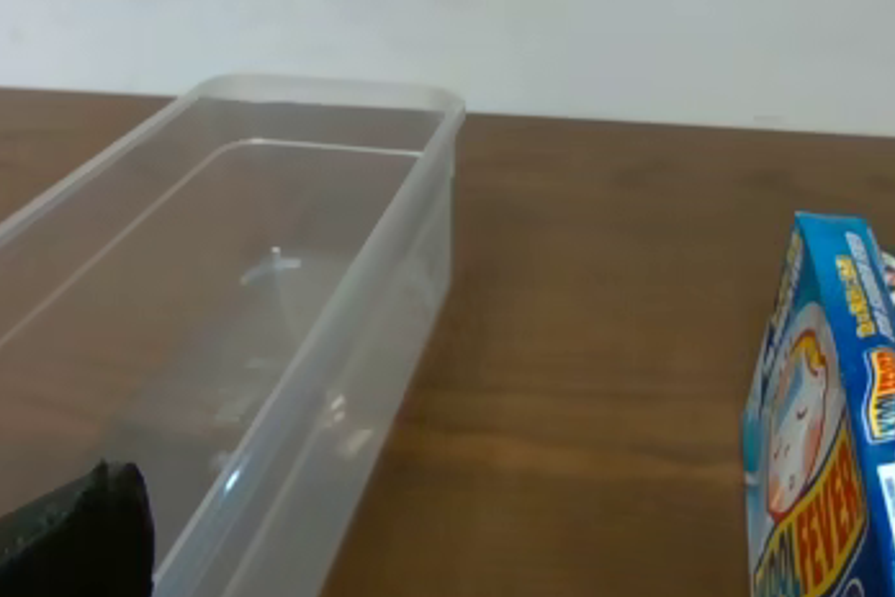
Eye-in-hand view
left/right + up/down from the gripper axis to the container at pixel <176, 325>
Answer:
Move 6.9 inches left and 4.9 inches down.
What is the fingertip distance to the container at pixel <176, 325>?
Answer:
Close to 13.0 inches.
